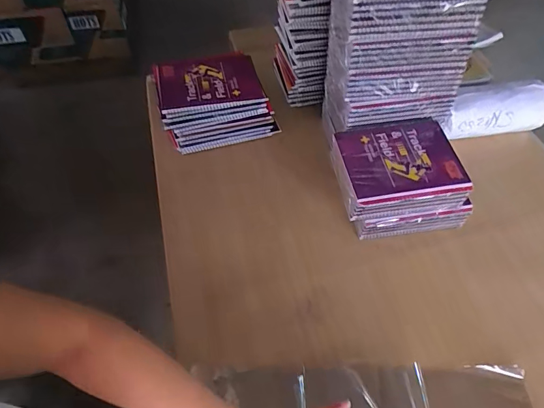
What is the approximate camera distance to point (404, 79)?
0.670 meters

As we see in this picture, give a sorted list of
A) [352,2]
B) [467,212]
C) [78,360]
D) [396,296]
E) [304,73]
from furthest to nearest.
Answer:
[304,73]
[467,212]
[396,296]
[352,2]
[78,360]

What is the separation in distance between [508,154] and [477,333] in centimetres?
49.0

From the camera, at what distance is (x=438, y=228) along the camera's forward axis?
0.736 meters

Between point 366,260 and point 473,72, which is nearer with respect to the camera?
point 366,260

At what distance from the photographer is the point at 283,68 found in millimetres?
1028

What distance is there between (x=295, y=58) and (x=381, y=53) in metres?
0.274

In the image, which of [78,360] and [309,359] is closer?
[78,360]

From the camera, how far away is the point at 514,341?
60.4 cm

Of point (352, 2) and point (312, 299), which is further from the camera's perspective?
point (312, 299)

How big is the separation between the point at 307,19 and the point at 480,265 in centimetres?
56.9

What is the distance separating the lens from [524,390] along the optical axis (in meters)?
0.573

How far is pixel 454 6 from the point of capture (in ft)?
1.895

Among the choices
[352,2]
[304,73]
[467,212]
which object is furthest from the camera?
[304,73]

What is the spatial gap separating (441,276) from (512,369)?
0.164m

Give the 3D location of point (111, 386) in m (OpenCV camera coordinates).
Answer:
(-0.161, 0.184, 0.395)

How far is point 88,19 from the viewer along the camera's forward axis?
2.313 metres

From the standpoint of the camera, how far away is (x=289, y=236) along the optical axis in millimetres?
760

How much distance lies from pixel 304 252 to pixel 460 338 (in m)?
0.288

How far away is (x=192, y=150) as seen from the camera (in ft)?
2.793

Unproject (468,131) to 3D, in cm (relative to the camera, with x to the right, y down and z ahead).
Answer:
(42.1, -15.5, 84.5)

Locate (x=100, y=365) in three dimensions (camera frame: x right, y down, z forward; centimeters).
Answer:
(-16.9, 15.9, 38.6)

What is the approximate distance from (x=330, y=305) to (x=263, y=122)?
0.428 m
